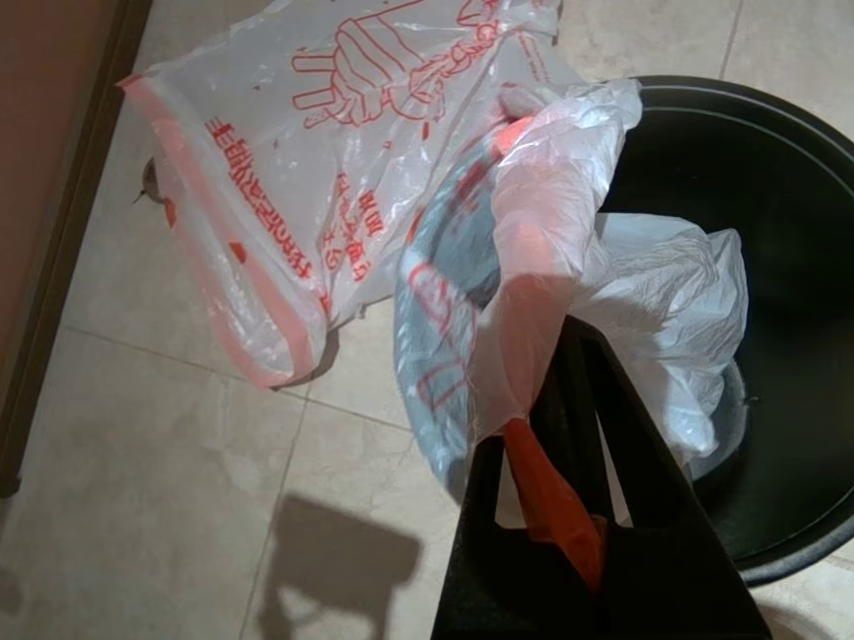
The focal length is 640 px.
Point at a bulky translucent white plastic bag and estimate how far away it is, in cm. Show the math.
Pixel: (319, 111)
Edge pixels: (183, 244), (554, 53)
Apparent size = sqrt((554 - 183)^2 + (244 - 53)^2) = 417 px
Actual size: about 40.9 cm
Depth = focal length * actual size / apparent size = 640 * 40.9 / 417 = 62.8 cm
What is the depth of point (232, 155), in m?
0.63
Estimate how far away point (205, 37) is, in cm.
67.7
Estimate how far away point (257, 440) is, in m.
0.63
